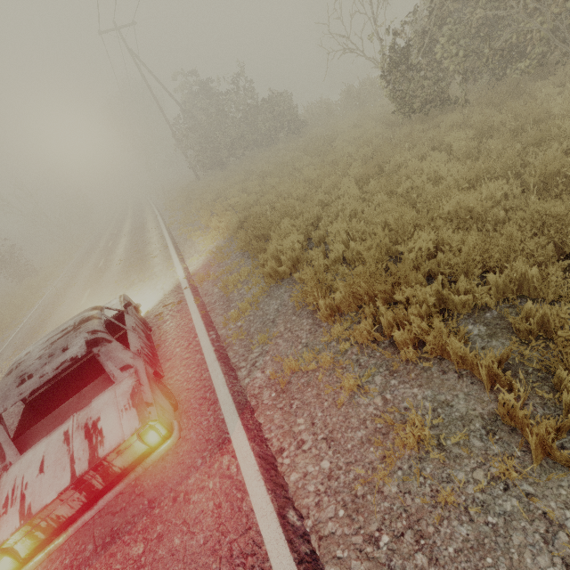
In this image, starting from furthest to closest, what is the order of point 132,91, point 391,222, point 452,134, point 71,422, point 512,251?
point 132,91
point 452,134
point 391,222
point 512,251
point 71,422

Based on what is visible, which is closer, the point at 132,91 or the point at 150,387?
the point at 150,387

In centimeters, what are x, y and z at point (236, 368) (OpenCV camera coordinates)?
(-73, 126, 431)

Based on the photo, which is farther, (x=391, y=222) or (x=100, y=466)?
(x=391, y=222)

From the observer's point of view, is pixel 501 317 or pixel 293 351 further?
pixel 293 351

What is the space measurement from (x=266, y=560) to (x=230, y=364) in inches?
97.1

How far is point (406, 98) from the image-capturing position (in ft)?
29.4

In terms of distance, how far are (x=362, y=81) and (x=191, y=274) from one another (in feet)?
64.1

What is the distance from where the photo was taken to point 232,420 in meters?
3.44

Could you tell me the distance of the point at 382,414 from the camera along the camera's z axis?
282cm

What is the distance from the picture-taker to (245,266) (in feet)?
22.4

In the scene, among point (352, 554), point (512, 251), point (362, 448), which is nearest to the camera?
point (352, 554)

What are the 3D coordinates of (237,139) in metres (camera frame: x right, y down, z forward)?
(-3.59, -10.99, 21.50)

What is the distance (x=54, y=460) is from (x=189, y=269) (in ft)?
21.2

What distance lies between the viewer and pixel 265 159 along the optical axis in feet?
58.4

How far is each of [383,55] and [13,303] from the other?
2104cm

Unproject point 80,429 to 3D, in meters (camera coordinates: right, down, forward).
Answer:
(-2.07, 1.47, 2.89)

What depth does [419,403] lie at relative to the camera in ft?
9.23

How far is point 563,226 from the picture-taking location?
3428 millimetres

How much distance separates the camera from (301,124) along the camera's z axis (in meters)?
20.3

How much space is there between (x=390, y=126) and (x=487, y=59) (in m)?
3.75

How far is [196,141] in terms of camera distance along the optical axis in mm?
22844
